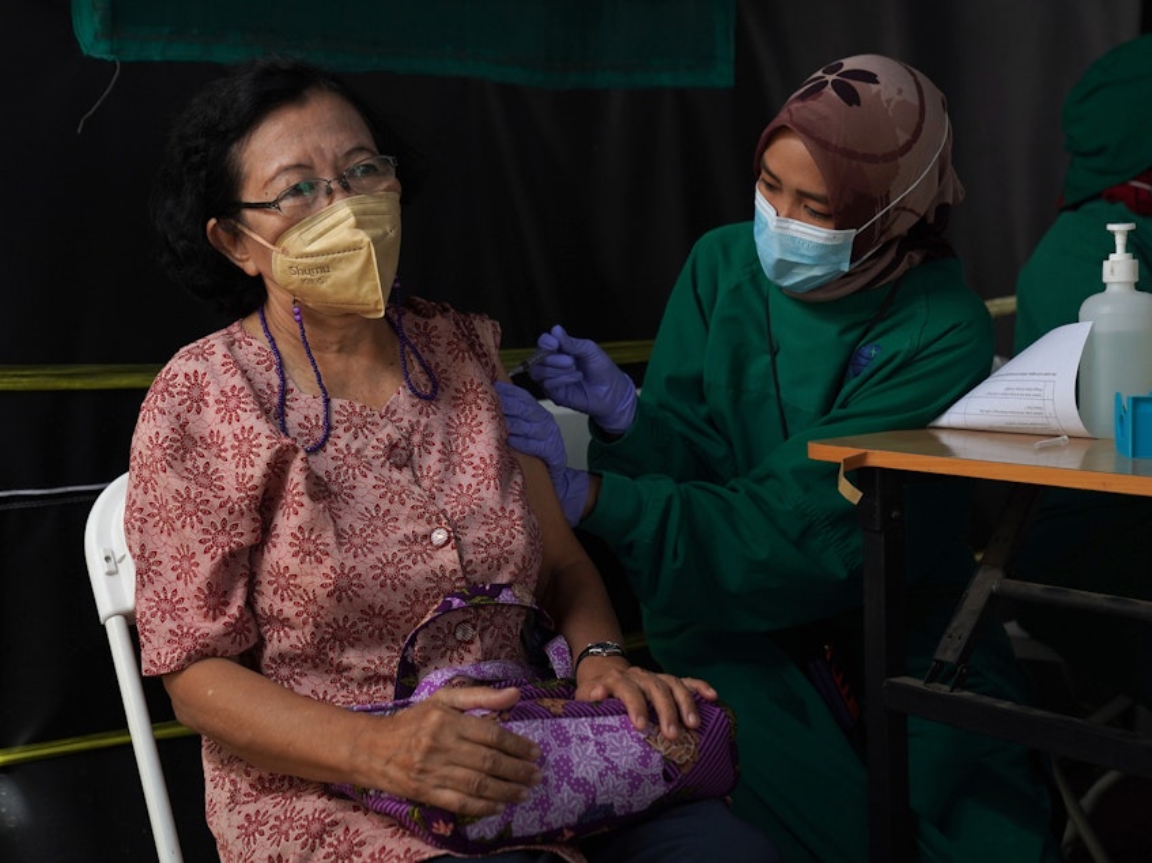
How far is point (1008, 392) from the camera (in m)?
2.105
